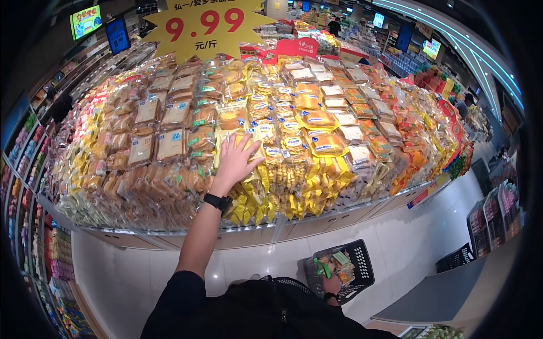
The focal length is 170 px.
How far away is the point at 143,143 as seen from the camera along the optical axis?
1.813 ft

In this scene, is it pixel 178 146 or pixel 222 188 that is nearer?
pixel 222 188

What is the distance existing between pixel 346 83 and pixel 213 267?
166.3 cm

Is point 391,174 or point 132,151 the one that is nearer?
point 132,151

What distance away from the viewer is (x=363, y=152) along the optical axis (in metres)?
0.604

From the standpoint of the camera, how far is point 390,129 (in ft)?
2.220

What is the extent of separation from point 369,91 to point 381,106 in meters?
0.129

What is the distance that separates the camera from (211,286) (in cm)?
113.9

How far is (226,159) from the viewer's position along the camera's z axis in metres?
0.482

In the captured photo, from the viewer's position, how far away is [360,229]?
148.5 cm

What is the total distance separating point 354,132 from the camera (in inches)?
24.27

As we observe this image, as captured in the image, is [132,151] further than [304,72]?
No

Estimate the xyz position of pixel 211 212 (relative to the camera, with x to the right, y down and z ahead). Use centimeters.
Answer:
(-13.1, 11.0, 40.1)

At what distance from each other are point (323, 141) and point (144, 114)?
72.6cm

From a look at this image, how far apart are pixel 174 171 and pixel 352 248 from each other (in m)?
1.307

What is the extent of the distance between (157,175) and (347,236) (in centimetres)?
163.7

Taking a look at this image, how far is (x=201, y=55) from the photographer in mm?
790

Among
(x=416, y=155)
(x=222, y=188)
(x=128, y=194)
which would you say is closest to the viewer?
(x=222, y=188)

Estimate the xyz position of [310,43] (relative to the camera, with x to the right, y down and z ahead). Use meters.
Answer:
(0.278, -0.772, 0.859)

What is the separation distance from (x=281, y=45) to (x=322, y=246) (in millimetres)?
1643

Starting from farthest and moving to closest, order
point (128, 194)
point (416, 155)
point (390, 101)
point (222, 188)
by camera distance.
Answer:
1. point (390, 101)
2. point (416, 155)
3. point (128, 194)
4. point (222, 188)

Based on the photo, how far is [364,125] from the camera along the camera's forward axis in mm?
684

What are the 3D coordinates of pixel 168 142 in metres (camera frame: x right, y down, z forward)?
(-0.353, -0.092, 0.562)
